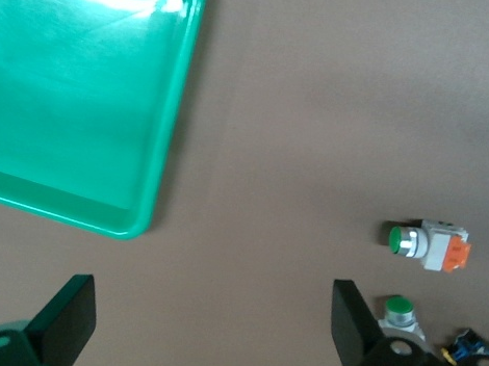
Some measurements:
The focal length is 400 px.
what correction lines the end effector up with the green tray @ (x=50, y=33)? horizontal and vertical
Measure in cm. -> Jog 15.8cm left and 14.8cm up.
how much further forward from the jaw tips to the green tray @ (x=50, y=33)
Measure in cm. -> Around 20.6cm forward.
